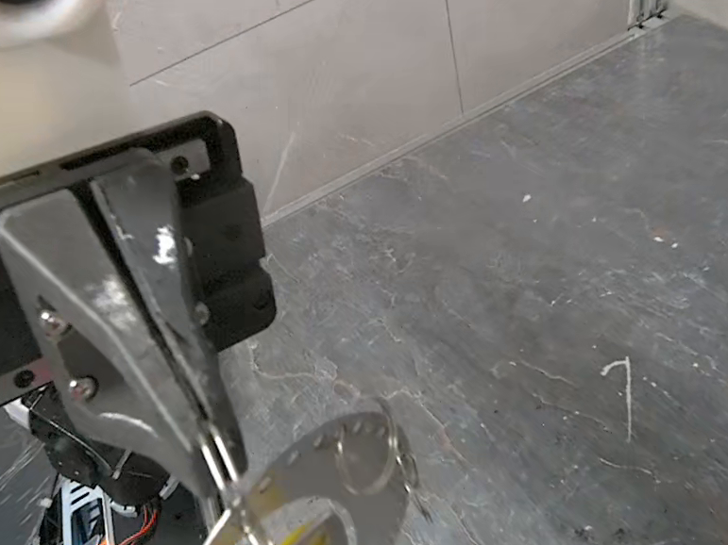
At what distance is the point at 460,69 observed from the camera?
82.5 centimetres

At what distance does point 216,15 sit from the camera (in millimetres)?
666

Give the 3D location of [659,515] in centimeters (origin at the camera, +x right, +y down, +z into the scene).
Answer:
(19.1, 14.8, 43.4)

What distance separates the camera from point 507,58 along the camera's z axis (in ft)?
2.776

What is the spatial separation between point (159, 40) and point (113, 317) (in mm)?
596

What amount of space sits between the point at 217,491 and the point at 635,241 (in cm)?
53.8

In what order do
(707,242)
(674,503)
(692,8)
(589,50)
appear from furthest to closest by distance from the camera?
(589,50)
(692,8)
(707,242)
(674,503)

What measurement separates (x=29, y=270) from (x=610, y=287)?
0.508 metres

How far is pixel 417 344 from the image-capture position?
572 millimetres

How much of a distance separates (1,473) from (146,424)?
536mm

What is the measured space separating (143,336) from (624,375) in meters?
0.448

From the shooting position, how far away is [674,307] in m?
0.533

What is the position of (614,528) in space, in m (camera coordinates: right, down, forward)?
(0.162, 0.157, 0.435)

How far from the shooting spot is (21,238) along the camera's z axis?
146 millimetres

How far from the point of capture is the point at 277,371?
0.590 metres

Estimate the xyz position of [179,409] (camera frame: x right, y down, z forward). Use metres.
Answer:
(-0.038, 0.026, 0.127)

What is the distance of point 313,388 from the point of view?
568mm

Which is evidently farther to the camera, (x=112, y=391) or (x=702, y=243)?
(x=702, y=243)

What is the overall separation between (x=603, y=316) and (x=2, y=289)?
482 millimetres

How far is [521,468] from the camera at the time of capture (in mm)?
476

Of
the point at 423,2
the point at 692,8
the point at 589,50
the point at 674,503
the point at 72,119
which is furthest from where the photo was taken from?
the point at 589,50

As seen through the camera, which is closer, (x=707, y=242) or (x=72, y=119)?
(x=72, y=119)

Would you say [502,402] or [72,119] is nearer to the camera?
[72,119]
